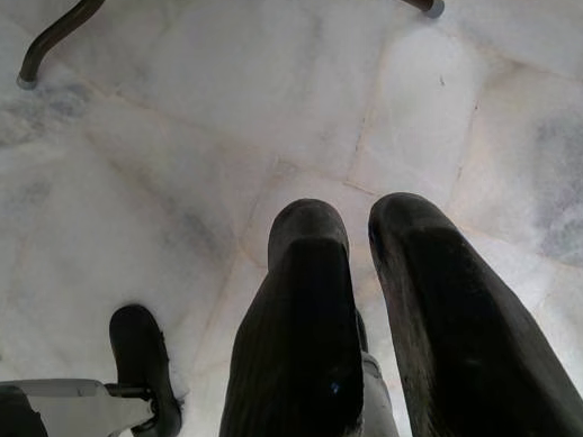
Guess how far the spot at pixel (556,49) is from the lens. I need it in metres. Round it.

~0.63m

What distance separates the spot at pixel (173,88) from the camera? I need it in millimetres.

~682mm

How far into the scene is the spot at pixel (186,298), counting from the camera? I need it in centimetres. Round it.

~66cm

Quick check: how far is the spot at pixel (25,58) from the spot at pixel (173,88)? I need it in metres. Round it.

~0.21m

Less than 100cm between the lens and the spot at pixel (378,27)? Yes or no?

yes

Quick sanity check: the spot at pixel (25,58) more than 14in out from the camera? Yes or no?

yes

